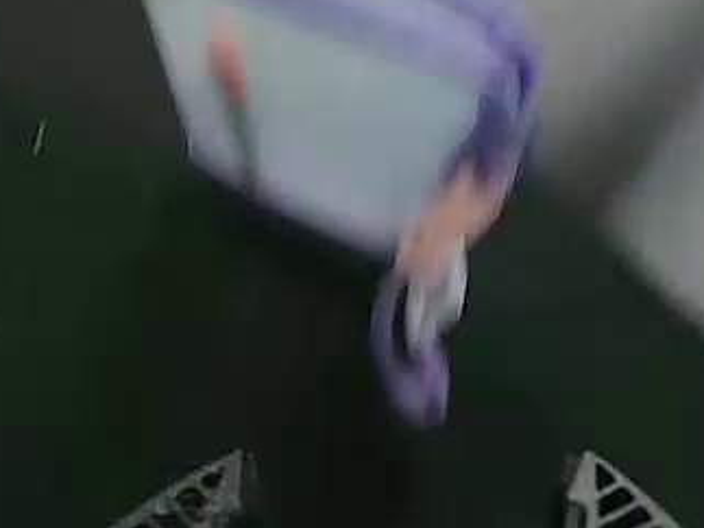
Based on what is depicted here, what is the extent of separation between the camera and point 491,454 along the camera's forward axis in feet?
1.298

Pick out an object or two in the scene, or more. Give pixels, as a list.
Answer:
- pouch [332,81]

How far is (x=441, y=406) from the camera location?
1.319ft

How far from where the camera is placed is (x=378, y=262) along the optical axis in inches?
17.31

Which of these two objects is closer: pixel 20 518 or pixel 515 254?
pixel 20 518

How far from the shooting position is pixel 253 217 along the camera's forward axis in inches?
17.24

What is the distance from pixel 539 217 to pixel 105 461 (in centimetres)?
24.5

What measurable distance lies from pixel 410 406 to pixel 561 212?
0.150 metres

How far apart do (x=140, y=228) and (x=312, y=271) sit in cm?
7.5

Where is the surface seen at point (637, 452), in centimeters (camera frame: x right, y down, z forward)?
(12.0, 7.9, 41.6)

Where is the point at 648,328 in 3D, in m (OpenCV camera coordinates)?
(0.138, 0.030, 0.462)

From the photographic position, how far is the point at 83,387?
367 millimetres

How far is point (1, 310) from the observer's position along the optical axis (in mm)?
377

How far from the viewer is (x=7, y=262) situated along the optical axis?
39.1 cm

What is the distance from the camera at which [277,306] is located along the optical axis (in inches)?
16.24

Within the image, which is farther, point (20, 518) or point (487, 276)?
point (487, 276)

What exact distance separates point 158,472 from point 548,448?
0.523 feet
